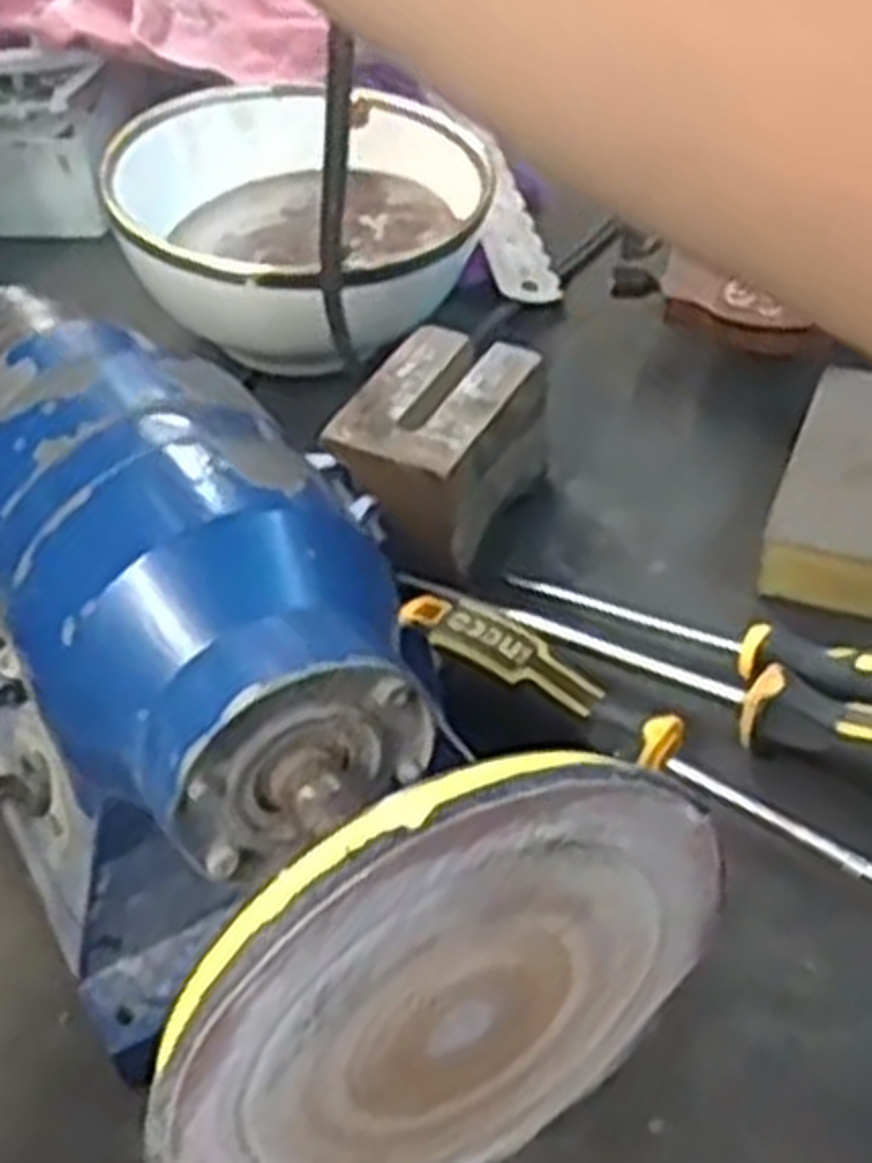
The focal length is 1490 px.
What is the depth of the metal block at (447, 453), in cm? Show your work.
Opposite edges: (541, 355), (398, 552)
True span ≈ 8.5 cm
Span in pixels = √((541 − 398)² + (552 − 355)²) = 243 px
Depth = focal length × true span / span in pixels = 1490 × 8.5 / 243 = 52.1 cm
